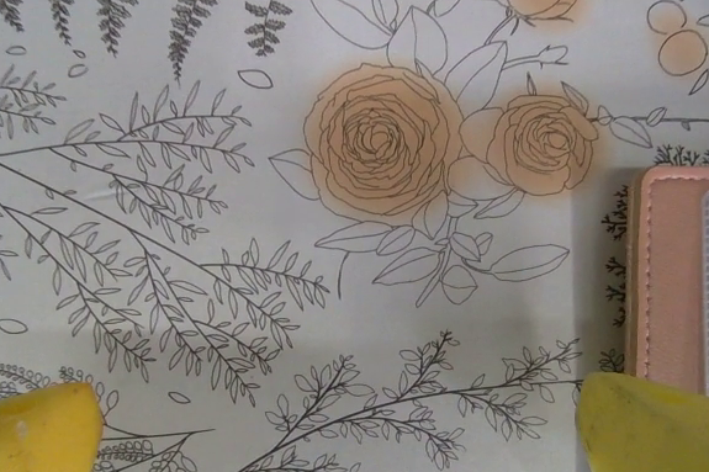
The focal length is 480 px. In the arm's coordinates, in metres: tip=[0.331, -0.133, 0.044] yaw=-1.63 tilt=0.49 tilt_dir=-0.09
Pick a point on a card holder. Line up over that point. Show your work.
Card holder: at (673, 200)
Where the gripper would land: (334, 364)
Offset right in the picture ≈ 0.085 m
Offset up in the picture ≈ 0.040 m
Picture right, in the arm's axes = (cos(yaw), sin(yaw)) = (cos(-1.63), sin(-1.63)) = (-0.059, -0.998)
Picture up, in the arm's axes = (-sin(yaw), cos(yaw)) = (0.998, -0.059)
Move = offset right × picture right + offset up × picture up = 0.085 × (-0.059, -0.998) + 0.040 × (0.998, -0.059) = (0.035, -0.087) m
Goal = tip + move = (0.331, -0.133) + (0.035, -0.087) = (0.366, -0.220) m
Distance to move = √(0.035² + (-0.087)²) = 0.094 m
Lined up to begin with (within 0.02 m)? 0.094 ≥ 0.02, so no
